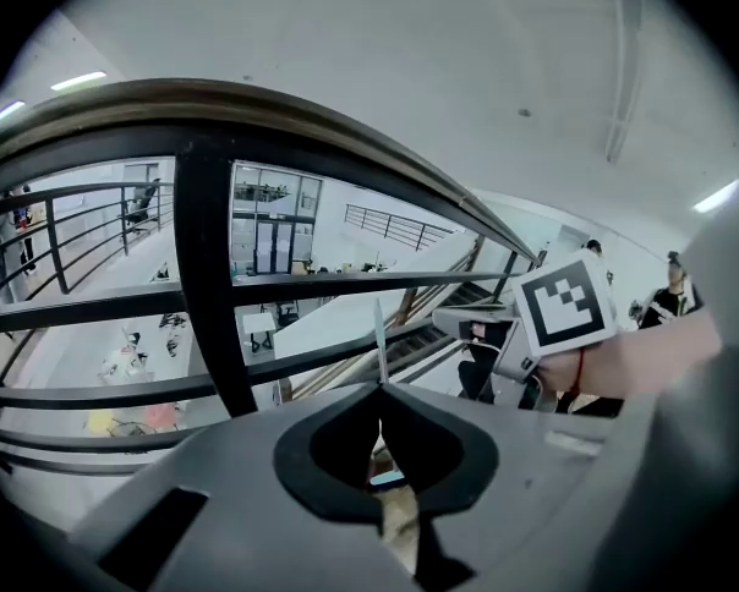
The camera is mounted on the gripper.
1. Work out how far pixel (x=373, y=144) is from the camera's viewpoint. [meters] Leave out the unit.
0.197
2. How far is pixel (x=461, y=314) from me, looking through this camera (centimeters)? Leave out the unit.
19.2
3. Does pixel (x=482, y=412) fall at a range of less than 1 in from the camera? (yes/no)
no
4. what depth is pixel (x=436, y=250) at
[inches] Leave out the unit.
124.9
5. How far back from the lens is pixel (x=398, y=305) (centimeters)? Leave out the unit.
294.6
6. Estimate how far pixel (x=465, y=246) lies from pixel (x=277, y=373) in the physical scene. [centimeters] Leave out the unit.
398.6
